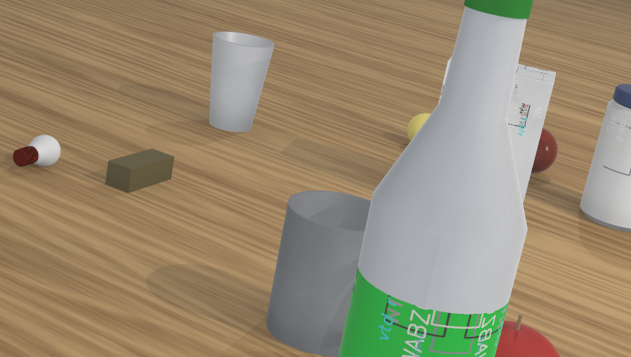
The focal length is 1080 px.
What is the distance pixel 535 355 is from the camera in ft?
2.181

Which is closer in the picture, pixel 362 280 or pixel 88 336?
pixel 362 280

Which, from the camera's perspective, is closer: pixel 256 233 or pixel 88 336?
pixel 88 336

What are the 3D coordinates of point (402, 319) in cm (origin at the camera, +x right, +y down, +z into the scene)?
(4.0, 6.5, 49.9)

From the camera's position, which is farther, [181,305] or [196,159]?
[196,159]

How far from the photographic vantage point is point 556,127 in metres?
1.553

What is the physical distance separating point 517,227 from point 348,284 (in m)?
0.258

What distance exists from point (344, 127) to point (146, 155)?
0.375 m

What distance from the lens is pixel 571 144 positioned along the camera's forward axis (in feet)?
4.827

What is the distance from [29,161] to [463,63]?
0.598 m

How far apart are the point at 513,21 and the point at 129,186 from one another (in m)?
0.578

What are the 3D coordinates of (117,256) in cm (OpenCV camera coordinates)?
(-15.7, 6.2, 85.3)

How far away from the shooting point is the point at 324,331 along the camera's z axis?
0.750 m

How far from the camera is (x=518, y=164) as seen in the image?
1.063 meters

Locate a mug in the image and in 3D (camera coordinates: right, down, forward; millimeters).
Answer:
[316,270], at (1, 63, 738)

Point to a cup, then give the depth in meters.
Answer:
[237, 79], 1.211 meters

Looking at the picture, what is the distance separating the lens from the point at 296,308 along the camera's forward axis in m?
0.752

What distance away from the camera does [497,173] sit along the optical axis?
1.606 ft

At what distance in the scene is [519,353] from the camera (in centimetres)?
66.2
